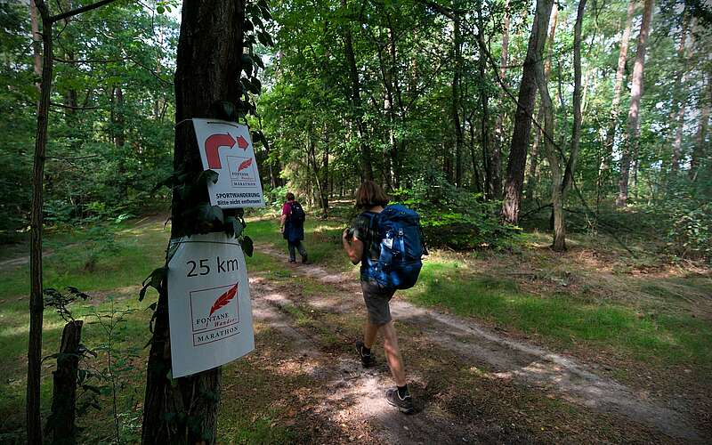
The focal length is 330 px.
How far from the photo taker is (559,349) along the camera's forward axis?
4332mm

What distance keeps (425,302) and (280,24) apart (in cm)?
780

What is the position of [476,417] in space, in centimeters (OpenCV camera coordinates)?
(108, 176, 292)

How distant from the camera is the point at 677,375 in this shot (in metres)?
3.72

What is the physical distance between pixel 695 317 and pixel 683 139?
17.8 m

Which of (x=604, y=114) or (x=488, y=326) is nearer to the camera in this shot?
(x=488, y=326)

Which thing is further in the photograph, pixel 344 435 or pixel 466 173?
pixel 466 173

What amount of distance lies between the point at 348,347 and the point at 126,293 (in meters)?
5.22

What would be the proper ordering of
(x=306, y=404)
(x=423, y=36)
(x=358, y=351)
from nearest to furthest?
(x=306, y=404), (x=358, y=351), (x=423, y=36)

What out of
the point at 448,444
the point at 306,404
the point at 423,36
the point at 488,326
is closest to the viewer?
the point at 448,444

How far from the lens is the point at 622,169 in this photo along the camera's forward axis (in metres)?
13.5

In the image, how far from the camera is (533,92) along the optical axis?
31.7 feet

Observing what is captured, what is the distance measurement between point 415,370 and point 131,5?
6.38m

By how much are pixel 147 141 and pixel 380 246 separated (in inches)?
884

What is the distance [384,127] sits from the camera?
9516 mm

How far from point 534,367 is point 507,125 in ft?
70.1

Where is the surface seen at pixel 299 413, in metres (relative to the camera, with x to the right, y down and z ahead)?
(-0.51, 1.73, 2.95)

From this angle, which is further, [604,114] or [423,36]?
[604,114]

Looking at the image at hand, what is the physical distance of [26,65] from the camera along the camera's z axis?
477 cm

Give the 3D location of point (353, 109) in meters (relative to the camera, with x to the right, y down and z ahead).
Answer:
(-0.06, -3.25, 9.31)

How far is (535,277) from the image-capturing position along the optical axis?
686 centimetres

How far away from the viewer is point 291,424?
279 centimetres

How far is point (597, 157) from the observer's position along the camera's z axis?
1233 cm
